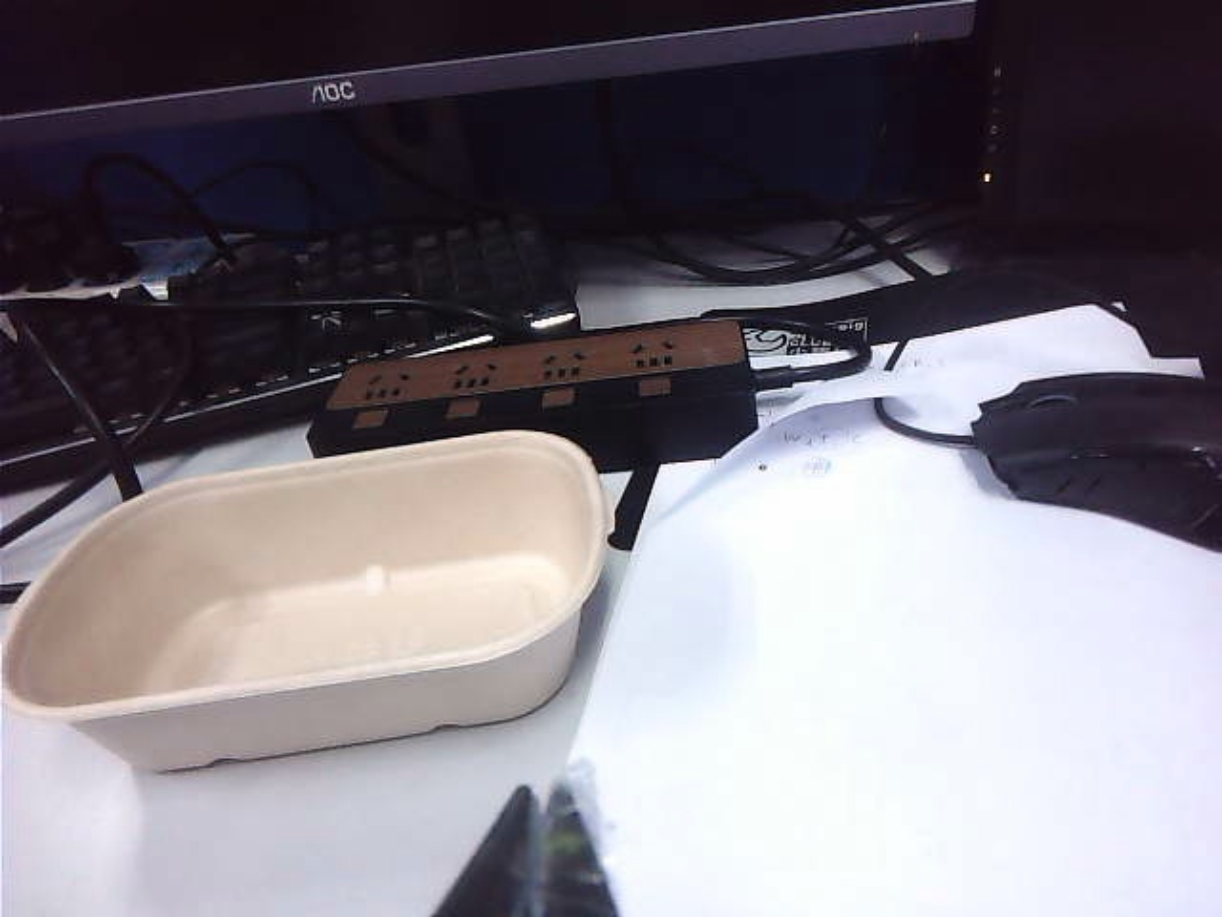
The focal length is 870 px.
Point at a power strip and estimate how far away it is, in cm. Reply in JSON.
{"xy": [659, 392], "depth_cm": 36.6}
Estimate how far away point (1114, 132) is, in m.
0.412
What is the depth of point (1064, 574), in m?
0.291
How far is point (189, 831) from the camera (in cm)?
25.3
